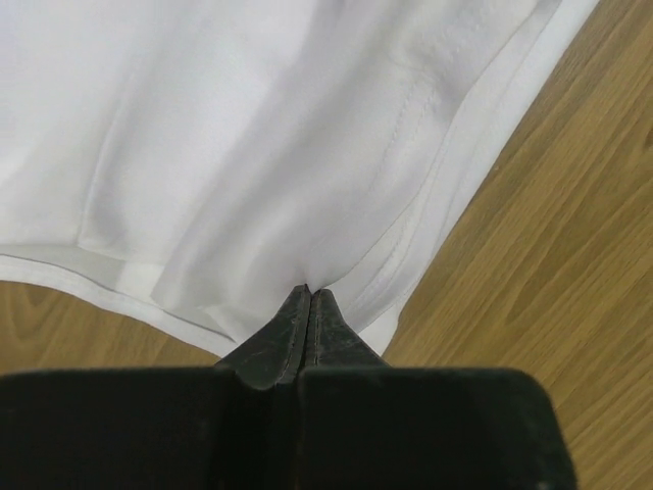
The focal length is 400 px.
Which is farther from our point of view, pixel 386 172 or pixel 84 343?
pixel 84 343

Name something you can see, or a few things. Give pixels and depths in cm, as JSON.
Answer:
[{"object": "white cloth", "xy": [255, 154], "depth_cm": 16.7}]

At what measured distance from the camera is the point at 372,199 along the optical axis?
17.0 centimetres

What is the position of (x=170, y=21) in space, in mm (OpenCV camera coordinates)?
(-59, -86, 148)

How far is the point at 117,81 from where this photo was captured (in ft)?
0.511

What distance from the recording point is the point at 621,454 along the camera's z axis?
0.782ft

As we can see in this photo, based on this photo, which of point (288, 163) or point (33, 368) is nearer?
point (288, 163)

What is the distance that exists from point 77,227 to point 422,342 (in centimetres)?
17.4

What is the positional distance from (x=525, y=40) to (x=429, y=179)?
0.203 feet

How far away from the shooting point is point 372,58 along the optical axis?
0.151 m

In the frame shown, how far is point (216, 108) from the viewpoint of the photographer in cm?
16.3

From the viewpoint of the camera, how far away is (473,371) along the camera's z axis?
0.034 meters

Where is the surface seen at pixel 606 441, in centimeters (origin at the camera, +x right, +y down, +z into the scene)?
(16.4, 11.3, 23.4)

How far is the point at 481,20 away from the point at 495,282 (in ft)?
0.373

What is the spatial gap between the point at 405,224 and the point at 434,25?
3.01 inches

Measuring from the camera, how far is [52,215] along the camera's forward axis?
17.3cm

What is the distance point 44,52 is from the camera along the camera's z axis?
15.2cm
